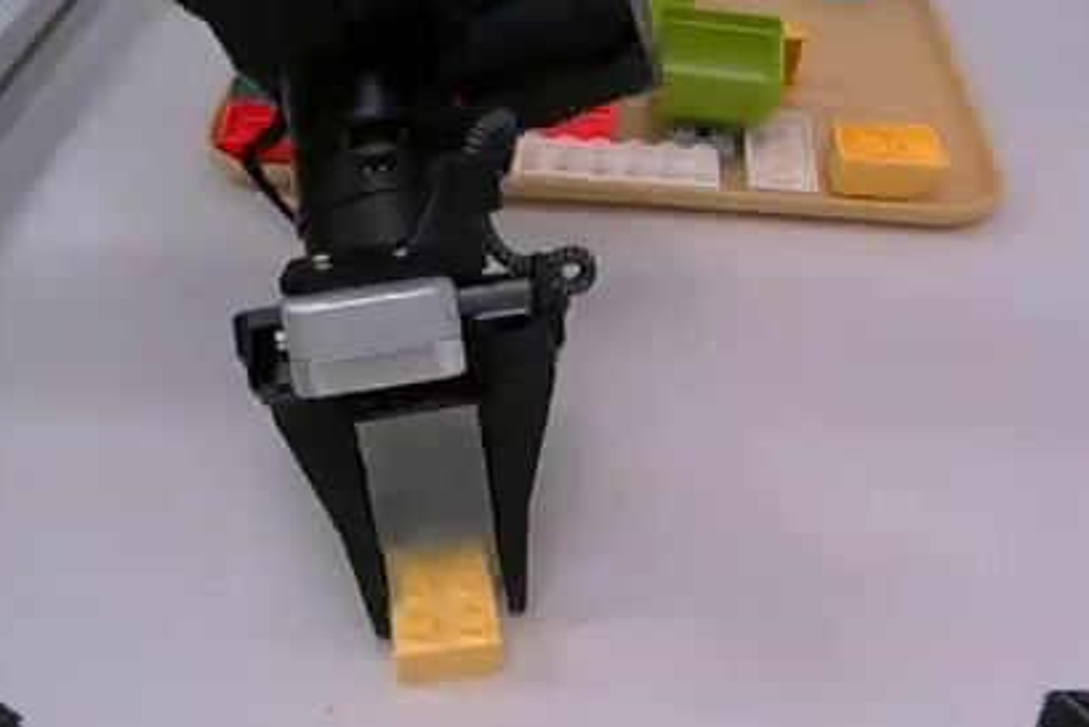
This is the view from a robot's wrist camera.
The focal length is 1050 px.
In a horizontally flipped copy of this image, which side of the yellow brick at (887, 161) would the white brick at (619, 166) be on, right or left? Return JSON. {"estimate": "right"}
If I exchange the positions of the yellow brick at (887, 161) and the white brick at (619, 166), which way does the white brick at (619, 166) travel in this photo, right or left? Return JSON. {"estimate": "right"}
